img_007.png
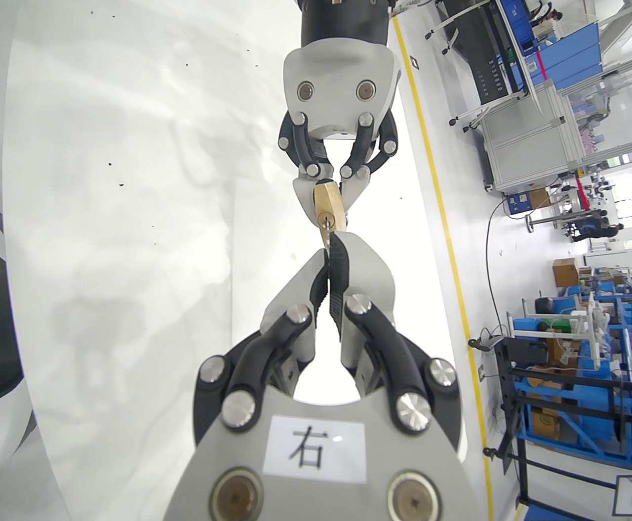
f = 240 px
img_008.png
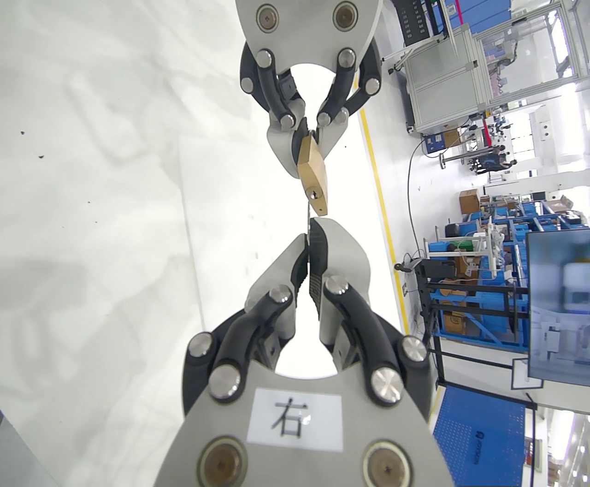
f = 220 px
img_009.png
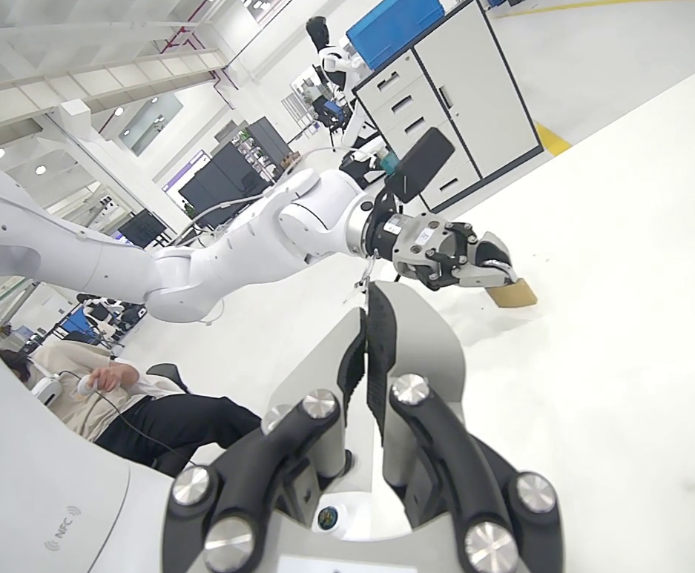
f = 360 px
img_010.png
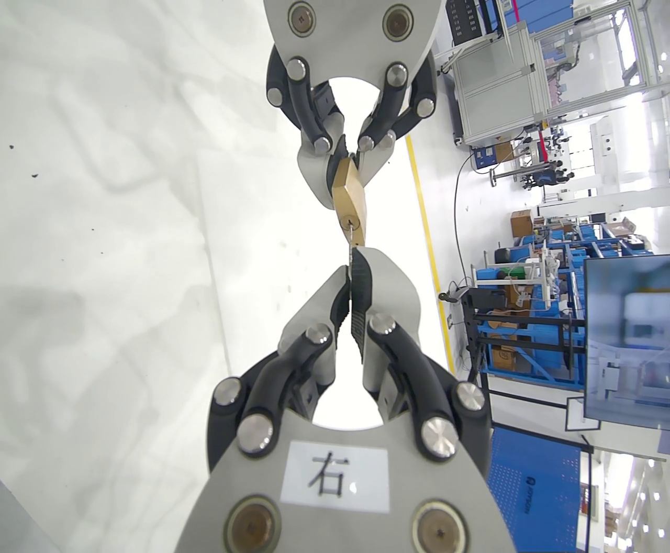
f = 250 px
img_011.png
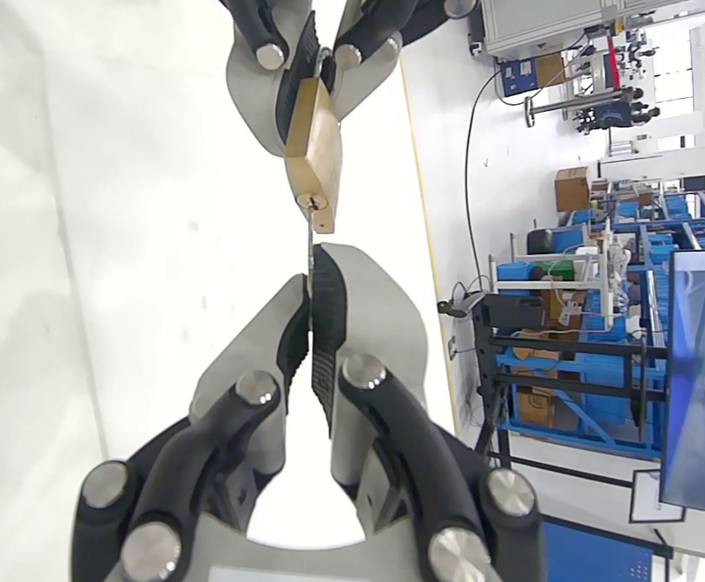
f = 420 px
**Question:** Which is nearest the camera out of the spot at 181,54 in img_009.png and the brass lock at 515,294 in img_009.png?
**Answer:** It looks like the brass lock at 515,294 in img_009.png is nearer.

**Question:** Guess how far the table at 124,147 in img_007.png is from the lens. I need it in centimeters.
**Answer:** 22 centimeters from the camera.

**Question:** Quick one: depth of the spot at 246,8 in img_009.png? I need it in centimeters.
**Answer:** The depth is 590 centimeters.

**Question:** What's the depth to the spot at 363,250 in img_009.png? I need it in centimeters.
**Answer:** 42 centimeters or so.

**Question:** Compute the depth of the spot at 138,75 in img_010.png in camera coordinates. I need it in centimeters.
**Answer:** Maybe 18 centimeters.

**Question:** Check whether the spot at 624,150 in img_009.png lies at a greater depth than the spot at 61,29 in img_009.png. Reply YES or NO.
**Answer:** NO

